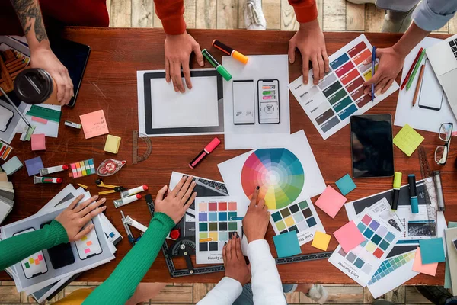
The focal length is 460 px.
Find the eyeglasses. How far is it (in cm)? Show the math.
Position in the image: (447, 143)
Endpoints: (439, 165), (448, 123)
Span in pixels = sqrt((448 - 439)^2 + (165 - 123)^2) = 43 px
Real span ≈ 13.1 cm
Depth = focal length * real span / span in pixels = 460 * 13.1 / 43 = 140.1 cm
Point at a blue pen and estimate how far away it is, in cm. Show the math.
Position in the image: (373, 70)
Endpoints: (372, 101), (374, 46)
Span in pixels = sqrt((374 - 372)^2 + (101 - 46)^2) = 55 px
Real span ≈ 16.9 cm
Depth = focal length * real span / span in pixels = 460 * 16.9 / 55 = 141.3 cm
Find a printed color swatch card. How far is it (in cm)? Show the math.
Position in the image: (339, 89)
Endpoints: (312, 123), (372, 46)
Span in pixels = sqrt((372 - 312)^2 + (123 - 46)^2) = 98 px
Real span ≈ 29.7 cm
Depth = focal length * real span / span in pixels = 460 * 29.7 / 98 = 139.4 cm
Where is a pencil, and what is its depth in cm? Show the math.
Position in the image: (410, 69)
Endpoints: (401, 89), (422, 48)
Span in pixels = sqrt((422 - 401)^2 + (89 - 48)^2) = 46 px
Real span ≈ 14.2 cm
Depth = focal length * real span / span in pixels = 460 * 14.2 / 46 = 142.0 cm
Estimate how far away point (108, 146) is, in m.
1.426
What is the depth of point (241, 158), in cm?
142.9
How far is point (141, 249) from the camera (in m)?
1.349
